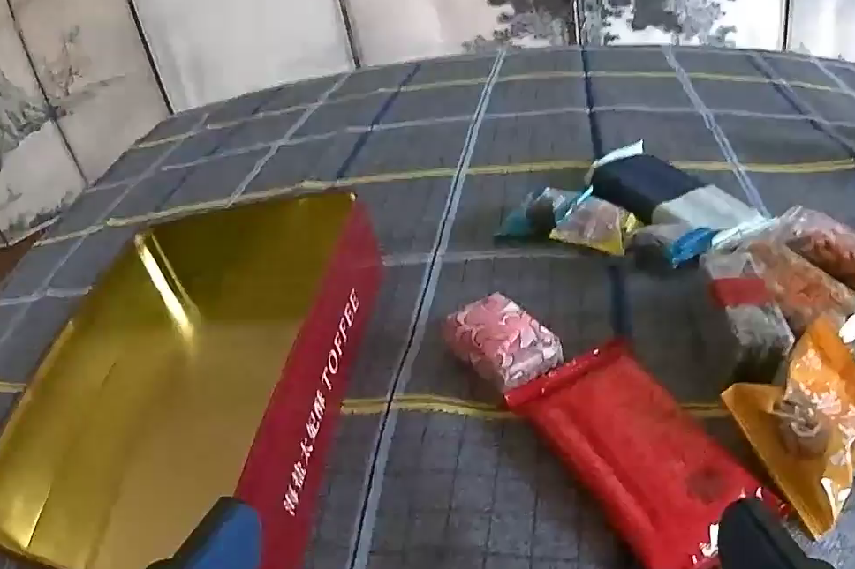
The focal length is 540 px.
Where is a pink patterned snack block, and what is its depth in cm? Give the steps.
Location: (494, 337)
Edge pixels: (477, 372), (526, 312)
Span in the image = √((526 − 477)² + (372 − 312)²) = 77 px
Physical span ≈ 3.5 cm
Depth = focal length × physical span / span in the image = 540 × 3.5 / 77 = 24.5 cm
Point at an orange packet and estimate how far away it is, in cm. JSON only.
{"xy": [813, 429], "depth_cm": 17.4}
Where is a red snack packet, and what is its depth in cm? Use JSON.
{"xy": [656, 472], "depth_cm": 18.7}
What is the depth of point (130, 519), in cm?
21.5
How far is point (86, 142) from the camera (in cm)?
118.5
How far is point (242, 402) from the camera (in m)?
0.260
